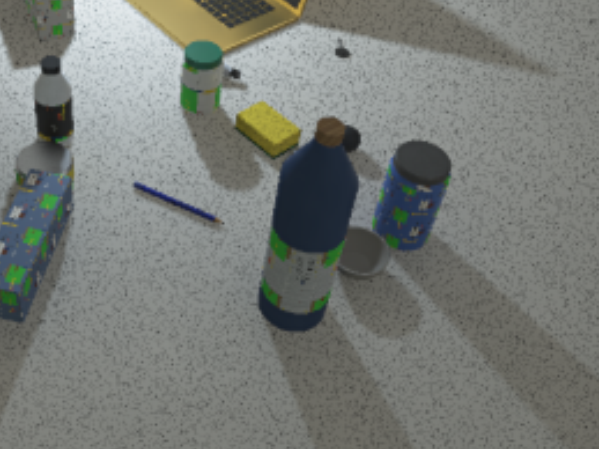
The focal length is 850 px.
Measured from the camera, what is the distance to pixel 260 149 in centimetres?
131.1

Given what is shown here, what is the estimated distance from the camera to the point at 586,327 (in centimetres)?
118.4

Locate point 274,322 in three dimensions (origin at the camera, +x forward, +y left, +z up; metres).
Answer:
(1.102, 0.034, -0.122)

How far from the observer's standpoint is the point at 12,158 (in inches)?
48.16

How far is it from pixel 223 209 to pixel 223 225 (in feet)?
0.099

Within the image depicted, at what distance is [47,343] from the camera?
1035mm

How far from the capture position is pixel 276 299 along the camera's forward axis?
1.069 m

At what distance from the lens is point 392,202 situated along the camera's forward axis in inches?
45.76

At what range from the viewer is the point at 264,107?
1330 millimetres

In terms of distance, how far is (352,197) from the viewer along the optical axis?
94.8 cm

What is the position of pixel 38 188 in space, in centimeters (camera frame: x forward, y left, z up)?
(111.1, 34.9, 4.5)
